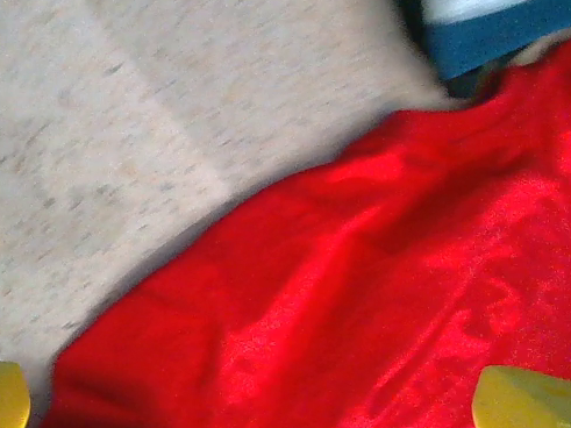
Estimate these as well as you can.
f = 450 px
Question: I need to line up with the red cloth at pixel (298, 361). How far sideways? Measure in inches.
Answer: right by 1.1

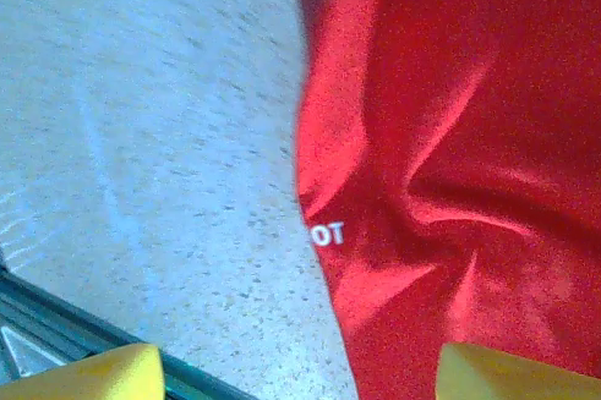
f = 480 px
Question: I need to line up with the red t-shirt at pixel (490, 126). How far sideways? Measure in inches.
Answer: right by 2.5

